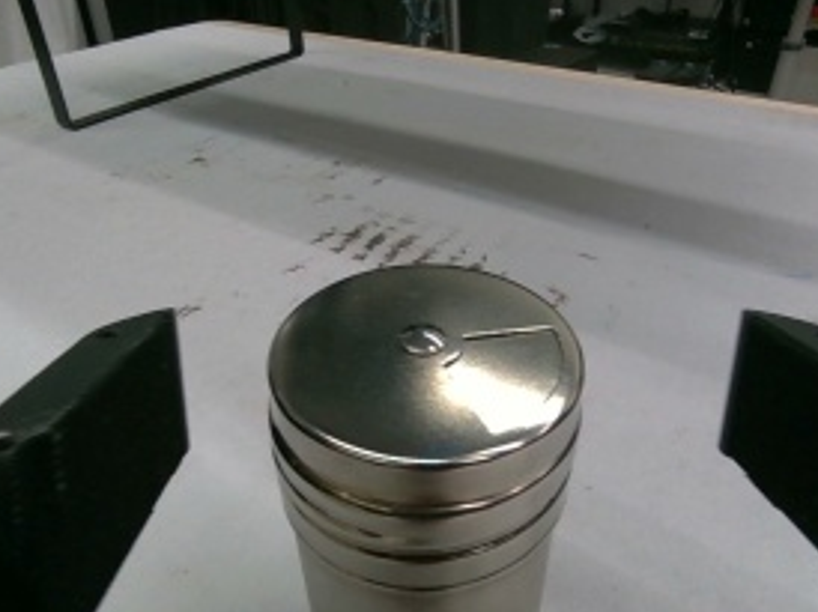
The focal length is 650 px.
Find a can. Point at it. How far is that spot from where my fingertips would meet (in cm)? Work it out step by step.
Where the fingertips would meet: pixel (444, 340), depth ≈ 11.2 cm
Can: pixel (428, 368), depth ≈ 8.2 cm
Forward = object depth − fingertip depth = 8.2 − 11.2 = -3.0 cm
Right of the fingertips ≈ -0.4 cm
Down from the fingertips ≈ 0.2 cm
Total distance = √(forward² + right² + down²) = √((-3.0)² + (-0.4)² + 0.2²) = 3.0 cm
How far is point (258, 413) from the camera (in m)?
0.188
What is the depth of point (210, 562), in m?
0.148
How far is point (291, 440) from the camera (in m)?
0.080
